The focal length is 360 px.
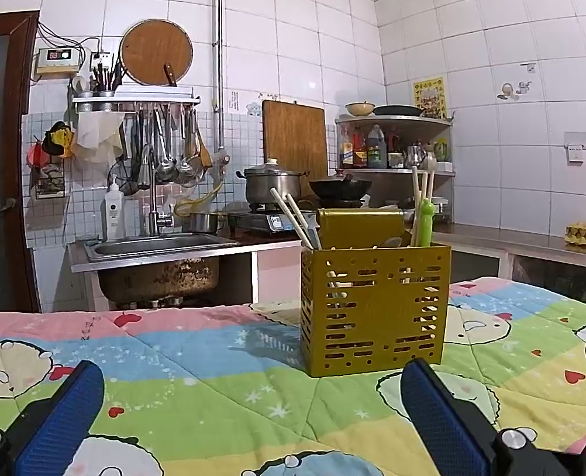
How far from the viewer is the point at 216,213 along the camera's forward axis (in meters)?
1.698

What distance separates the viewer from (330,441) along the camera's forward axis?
0.238 meters

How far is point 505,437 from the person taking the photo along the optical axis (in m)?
0.064

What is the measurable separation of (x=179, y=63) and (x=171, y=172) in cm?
57.2

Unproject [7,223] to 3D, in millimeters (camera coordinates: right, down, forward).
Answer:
(-1215, -85, 1199)

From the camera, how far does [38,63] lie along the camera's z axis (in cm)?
115.8

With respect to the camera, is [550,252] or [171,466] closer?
[171,466]

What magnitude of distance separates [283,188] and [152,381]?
1260 mm

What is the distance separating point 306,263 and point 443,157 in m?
2.065

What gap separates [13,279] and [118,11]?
1364 millimetres

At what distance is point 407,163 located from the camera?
2.091 m

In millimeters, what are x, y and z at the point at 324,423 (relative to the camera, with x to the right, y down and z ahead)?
(29, 146, 260)

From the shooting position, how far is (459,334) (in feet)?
1.387

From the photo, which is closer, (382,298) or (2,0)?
(382,298)

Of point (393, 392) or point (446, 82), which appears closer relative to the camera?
point (393, 392)

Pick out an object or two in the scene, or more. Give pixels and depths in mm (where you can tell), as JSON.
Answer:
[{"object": "green-handled utensil", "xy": [424, 226], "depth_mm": 404}, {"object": "steel sink", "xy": [157, 247]}, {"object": "cartoon quilt", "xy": [191, 405], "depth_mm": 281}, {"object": "pot", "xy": [271, 182]}, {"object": "olive-yellow slotted utensil holder", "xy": [373, 311], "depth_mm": 348}]

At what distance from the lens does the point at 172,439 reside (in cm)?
23.1

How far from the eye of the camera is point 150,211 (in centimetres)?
152.7
